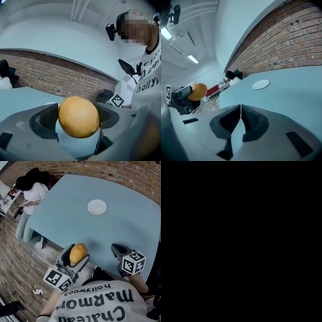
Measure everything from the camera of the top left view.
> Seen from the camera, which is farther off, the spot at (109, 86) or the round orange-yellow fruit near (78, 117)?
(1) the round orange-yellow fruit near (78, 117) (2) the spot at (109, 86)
2
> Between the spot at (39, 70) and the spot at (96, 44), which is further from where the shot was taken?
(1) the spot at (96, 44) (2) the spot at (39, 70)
1
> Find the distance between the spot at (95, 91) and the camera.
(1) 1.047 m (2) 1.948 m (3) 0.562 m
1
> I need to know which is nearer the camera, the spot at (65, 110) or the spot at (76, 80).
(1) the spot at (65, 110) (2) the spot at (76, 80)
1
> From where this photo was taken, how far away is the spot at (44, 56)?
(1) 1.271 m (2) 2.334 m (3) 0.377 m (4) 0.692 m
4
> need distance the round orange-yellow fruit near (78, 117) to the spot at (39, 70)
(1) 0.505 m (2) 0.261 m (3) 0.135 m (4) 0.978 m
4
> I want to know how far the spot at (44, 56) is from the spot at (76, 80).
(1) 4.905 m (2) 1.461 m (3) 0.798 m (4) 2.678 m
3
